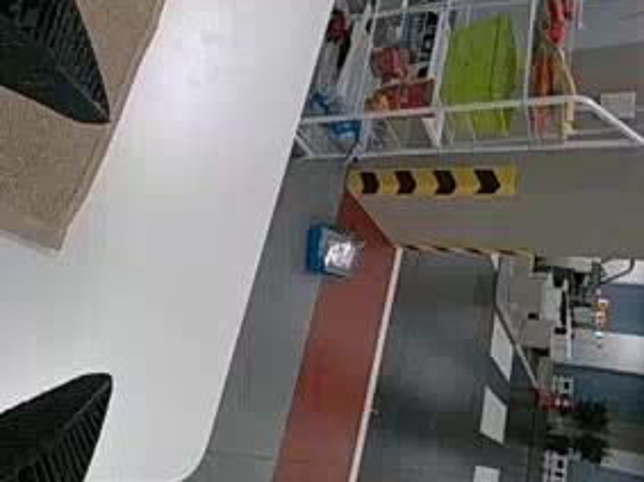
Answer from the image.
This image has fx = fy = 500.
Operator: quick check: the spot at <278, 223> or the spot at <171, 312> closer to cam?
Robot: Looking at the spot at <278, 223> and the spot at <171, 312>, what sits nearer the lens is the spot at <171, 312>.
Operator: Straight-line distance, the spot at <142, 262> to the spot at <306, 151>? Report lengths in meters.
Robot: In the real scene, the spot at <142, 262> and the spot at <306, 151> are separated by 1.68 m, point to point.
Operator: What's the range from the camera to the spot at <142, 262>? Report lengths in meters.
Robot: The distance from the camera to the spot at <142, 262> is 0.42 m.
Operator: How far off is the spot at <620, 323> from whoever took this picture? Report lengths in meters.
Robot: The range from the camera to the spot at <620, 323> is 11.57 m.
Operator: What's the range from the camera to the spot at <171, 405>? Report lengths in meters.
Robot: The estimated depth of the spot at <171, 405> from the camera is 0.45 m.
Operator: What's the depth to the spot at <590, 162>? Report lengths in meters.
Robot: From the look of it, the spot at <590, 162> is 2.00 m from the camera.
Operator: Quick one: depth of the spot at <306, 151>? Report lengths in meters.
Robot: From the viewpoint of this photo, the spot at <306, 151> is 2.05 m away.
Operator: Measure how far the spot at <278, 223> and the spot at <590, 162> are from each other. Report lengths in meters.
Robot: The vector from the spot at <278, 223> to the spot at <590, 162> has a length of 1.27 m.
